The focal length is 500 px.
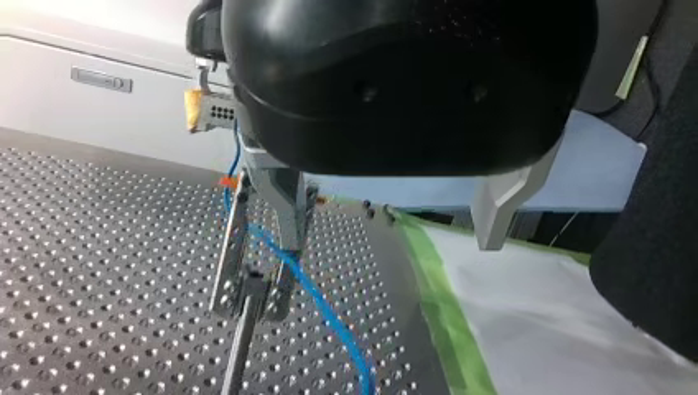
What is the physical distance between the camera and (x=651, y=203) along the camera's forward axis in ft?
2.174

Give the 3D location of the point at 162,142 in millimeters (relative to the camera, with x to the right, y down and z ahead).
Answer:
(-416, -153, 1083)

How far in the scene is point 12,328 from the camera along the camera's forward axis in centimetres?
31.1

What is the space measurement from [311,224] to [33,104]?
77.9cm

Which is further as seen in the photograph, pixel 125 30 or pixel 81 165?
pixel 125 30

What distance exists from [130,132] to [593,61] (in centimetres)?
99.2

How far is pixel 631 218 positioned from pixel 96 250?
655 mm

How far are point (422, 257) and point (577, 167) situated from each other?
42.2 cm

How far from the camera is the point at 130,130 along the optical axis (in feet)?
3.496

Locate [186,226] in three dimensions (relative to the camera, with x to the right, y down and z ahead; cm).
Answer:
(-16.7, 1.3, 49.8)

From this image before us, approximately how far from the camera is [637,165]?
86.3 centimetres

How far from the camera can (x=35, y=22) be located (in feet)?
3.449

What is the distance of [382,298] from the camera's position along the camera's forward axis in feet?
1.531

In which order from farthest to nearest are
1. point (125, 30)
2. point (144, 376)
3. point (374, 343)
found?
point (125, 30)
point (374, 343)
point (144, 376)

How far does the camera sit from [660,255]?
0.631m

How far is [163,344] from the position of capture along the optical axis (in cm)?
33.6

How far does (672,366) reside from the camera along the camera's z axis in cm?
54.8

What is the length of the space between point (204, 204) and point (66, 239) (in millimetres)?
157

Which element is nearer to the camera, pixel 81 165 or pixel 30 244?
pixel 30 244

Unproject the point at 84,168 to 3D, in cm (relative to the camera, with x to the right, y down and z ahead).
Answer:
(-30.1, -4.9, 56.0)

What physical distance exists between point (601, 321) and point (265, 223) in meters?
0.406

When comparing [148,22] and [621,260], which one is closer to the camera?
[621,260]

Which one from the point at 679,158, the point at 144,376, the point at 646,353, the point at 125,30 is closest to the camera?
the point at 144,376
